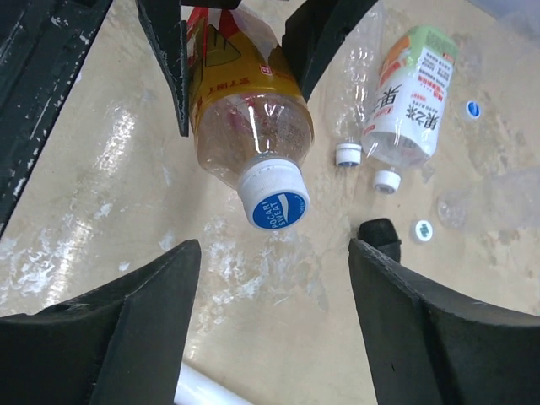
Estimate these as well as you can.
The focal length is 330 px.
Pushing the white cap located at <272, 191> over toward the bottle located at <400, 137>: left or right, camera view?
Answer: right
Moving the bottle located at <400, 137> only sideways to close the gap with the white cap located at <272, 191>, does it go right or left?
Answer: left
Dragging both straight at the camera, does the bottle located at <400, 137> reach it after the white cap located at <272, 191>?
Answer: yes
